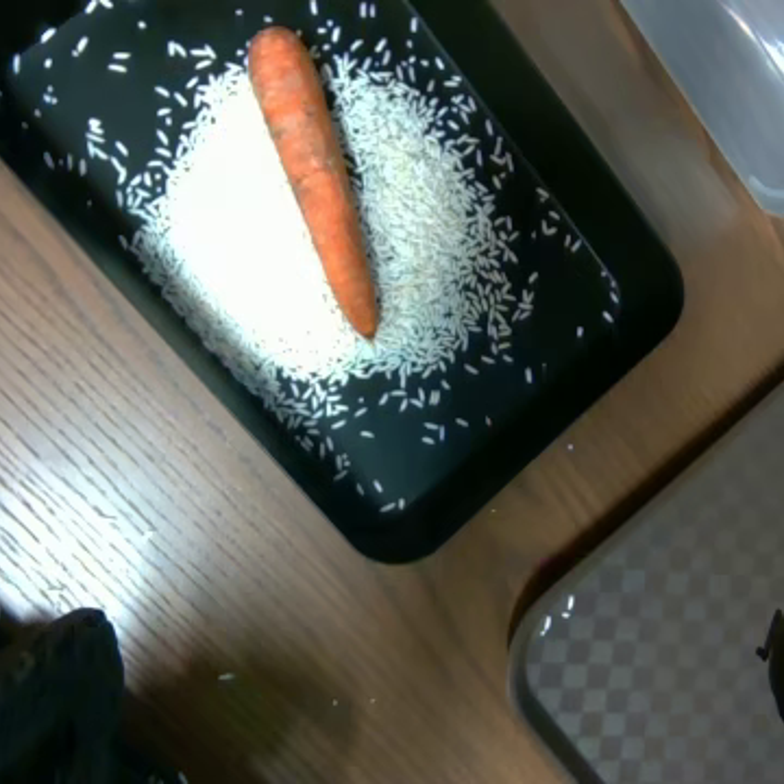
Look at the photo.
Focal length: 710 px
- Along the gripper's forward direction, how far do the fingertips have left to the orange carrot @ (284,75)?
- In the pointing direction, the distance still to close between the jaws and the orange carrot is 23.6 centimetres.
- Aligning with the orange carrot. Lateral correction? Vertical correction?
- Before approaching the orange carrot, the arm must first move 6.2 centimetres to the left and 6.3 centimetres up.
- Is my end effector aligned on the black tray @ (606,308) inside 4.9 centimetres?
- No
- tcp to the black tray @ (606,308) along the approach axis, how far
- Along where the gripper points, the separation between its tips and the black tray @ (606,308) is 25.8 centimetres.
